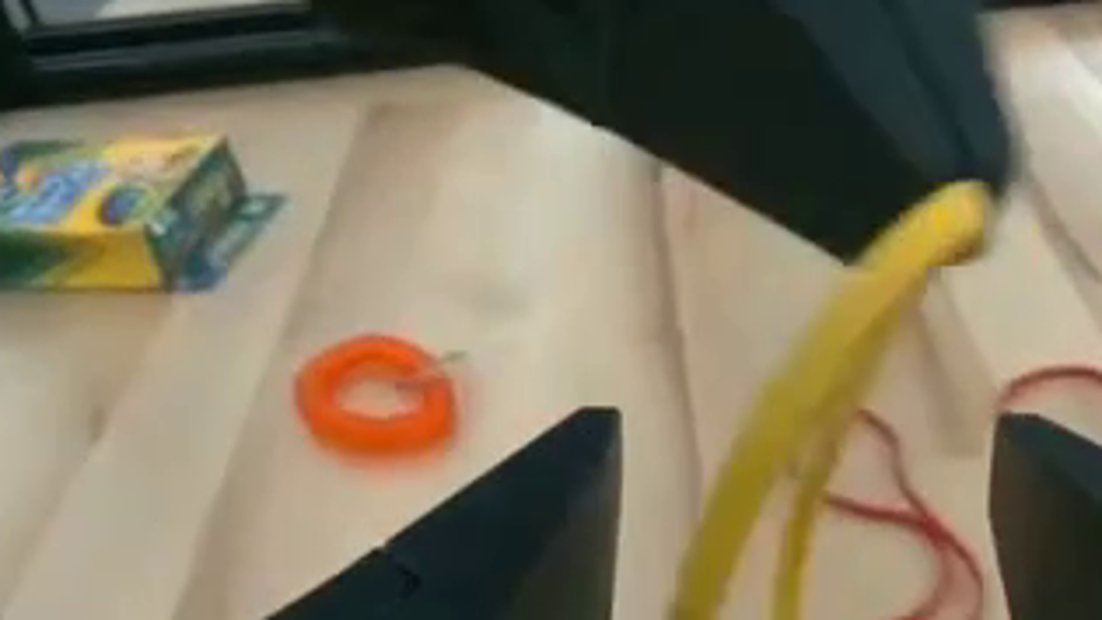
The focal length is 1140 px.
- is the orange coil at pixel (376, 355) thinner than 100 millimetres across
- yes
